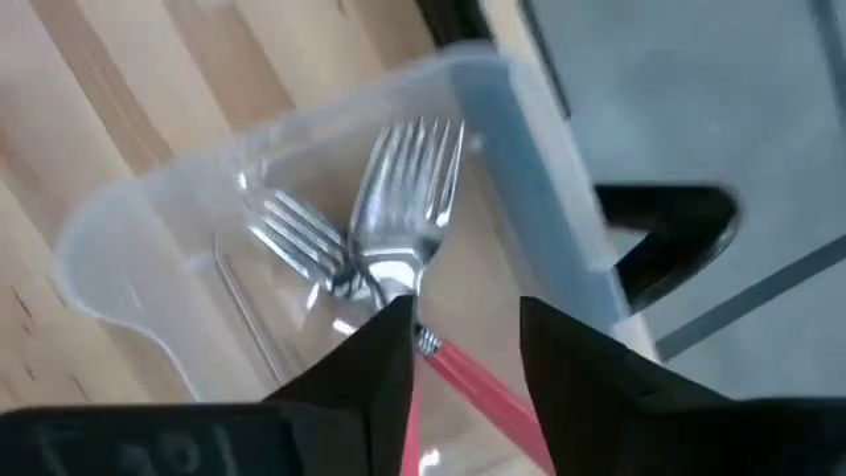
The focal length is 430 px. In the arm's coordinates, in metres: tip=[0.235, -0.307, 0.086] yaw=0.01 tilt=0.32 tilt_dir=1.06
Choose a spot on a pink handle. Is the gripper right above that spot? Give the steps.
Pink handle: at (504, 409)
Spot straight below the gripper: (431, 271)
Error right in the image ≈ 0.030 m
Error up in the image ≈ -0.057 m
Image right, in the arm's axes = (cos(yaw), sin(yaw)) = (cos(0.01), sin(0.01)) = (1.000, 0.010)
Image up, in the arm's axes = (-sin(yaw), cos(yaw)) = (-0.010, 1.000)
Move = error right · image right + error up · image up = 0.030 · (1.000, 0.010) + (-0.057) · (-0.010, 1.000) = (0.031, -0.057) m
Goal = tip + move = (0.235, -0.307) + (0.031, -0.057) = (0.266, -0.364) m
Length of the move = √(0.031² + (-0.057)²) = 0.065 m
Lined up (within 0.02 m)? 0.065 ≥ 0.02, so no
